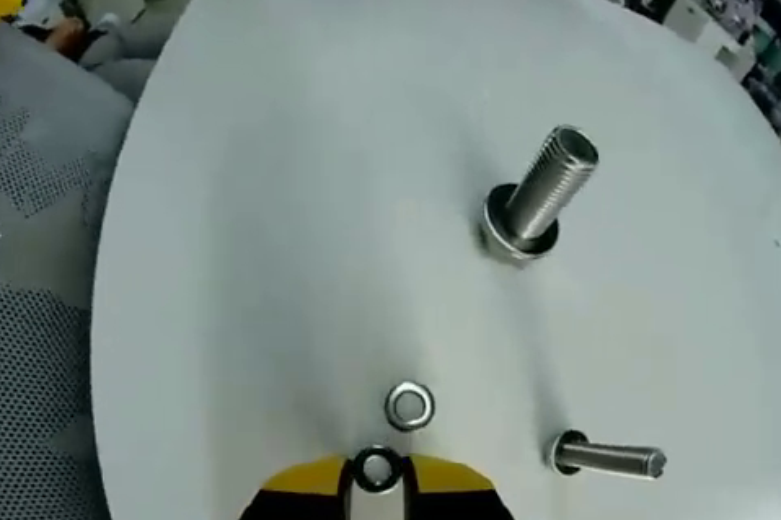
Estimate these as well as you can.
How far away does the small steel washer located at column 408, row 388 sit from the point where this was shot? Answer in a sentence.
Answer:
The depth of the small steel washer located at column 408, row 388 is 133 millimetres.
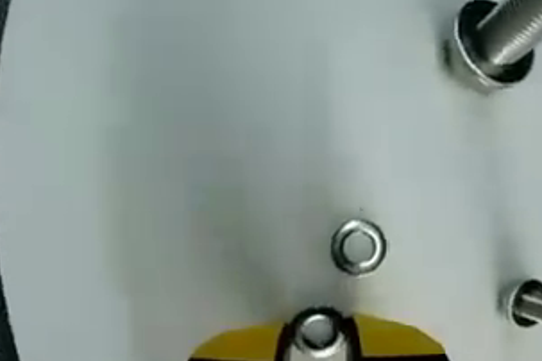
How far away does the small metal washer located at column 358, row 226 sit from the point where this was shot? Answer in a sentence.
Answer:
The depth of the small metal washer located at column 358, row 226 is 132 millimetres.
